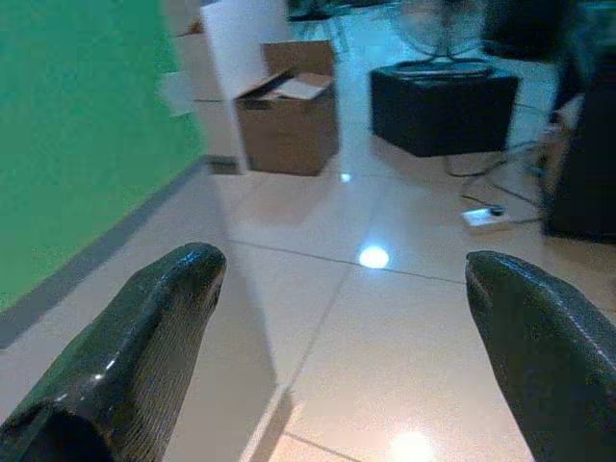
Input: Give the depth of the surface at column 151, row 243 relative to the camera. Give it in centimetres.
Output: 41.5 cm
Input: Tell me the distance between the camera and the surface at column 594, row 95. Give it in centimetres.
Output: 86.3 cm
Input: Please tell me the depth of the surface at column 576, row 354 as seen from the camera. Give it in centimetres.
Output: 6.4 cm
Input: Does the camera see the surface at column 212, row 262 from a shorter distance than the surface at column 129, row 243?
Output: Yes
